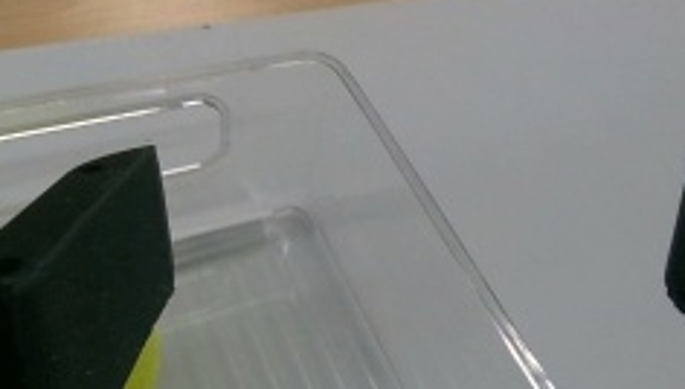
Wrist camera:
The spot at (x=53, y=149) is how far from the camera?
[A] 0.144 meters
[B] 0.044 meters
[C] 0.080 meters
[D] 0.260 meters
[D]
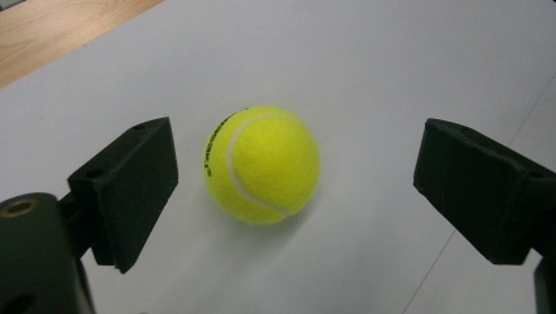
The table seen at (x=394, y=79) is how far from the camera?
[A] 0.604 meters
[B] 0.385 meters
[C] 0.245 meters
[C]
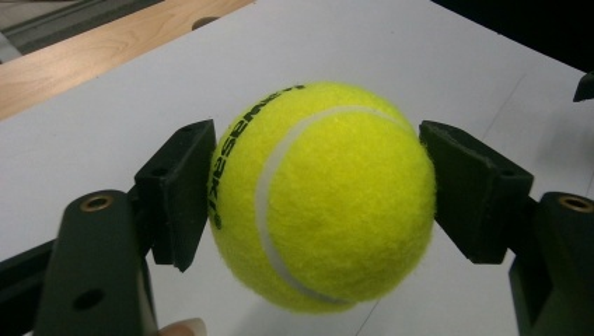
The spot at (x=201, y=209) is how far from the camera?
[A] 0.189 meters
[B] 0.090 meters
[B]
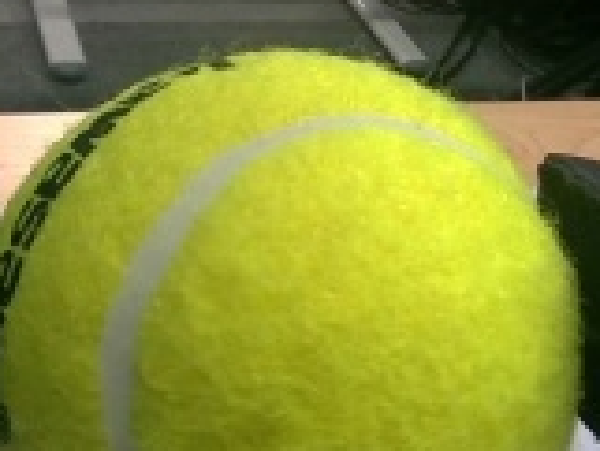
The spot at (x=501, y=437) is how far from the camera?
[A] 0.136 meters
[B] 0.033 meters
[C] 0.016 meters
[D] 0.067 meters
[D]
